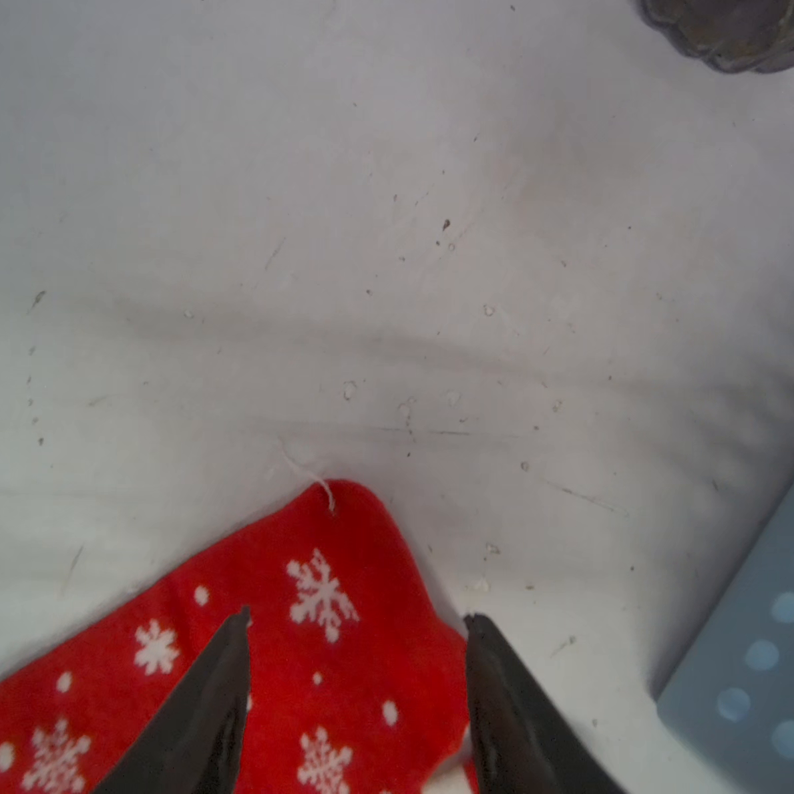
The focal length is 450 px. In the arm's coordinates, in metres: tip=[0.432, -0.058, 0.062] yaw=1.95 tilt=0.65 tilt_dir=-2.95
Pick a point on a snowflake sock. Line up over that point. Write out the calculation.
Snowflake sock: at (357, 700)
Going straight down, the gripper lands at: (347, 597)
Error right in the picture ≈ 0.002 m
Error up in the picture ≈ -0.025 m
Picture right, in the arm's axes = (cos(yaw), sin(yaw)) = (cos(1.95), sin(1.95)) = (-0.370, 0.929)
Picture up, in the arm's axes = (-sin(yaw), cos(yaw)) = (-0.929, -0.370)
Move = error right · picture right + error up · picture up = 0.002 · (-0.370, 0.929) + (-0.025) · (-0.929, -0.370) = (0.022, 0.011) m
New position = tip + move = (0.432, -0.058) + (0.022, 0.011) = (0.454, -0.047) m
Distance to move = √(0.022² + 0.011²) = 0.025 m
Lined up before moving (within 0.02 m)? 0.025 ≥ 0.02, so no
